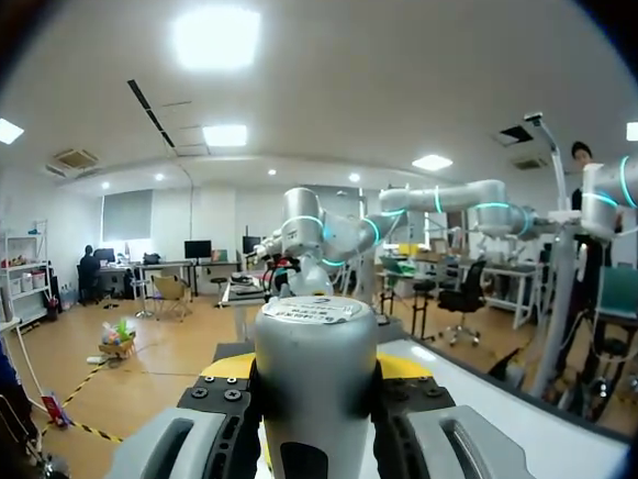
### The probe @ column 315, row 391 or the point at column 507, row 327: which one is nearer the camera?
probe @ column 315, row 391

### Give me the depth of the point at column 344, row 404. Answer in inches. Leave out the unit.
2.7

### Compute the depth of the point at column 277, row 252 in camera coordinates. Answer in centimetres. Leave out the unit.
171.3

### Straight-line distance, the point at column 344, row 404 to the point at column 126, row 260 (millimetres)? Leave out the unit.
5806

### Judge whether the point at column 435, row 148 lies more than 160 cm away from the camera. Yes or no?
yes

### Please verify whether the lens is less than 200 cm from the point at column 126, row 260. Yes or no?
no

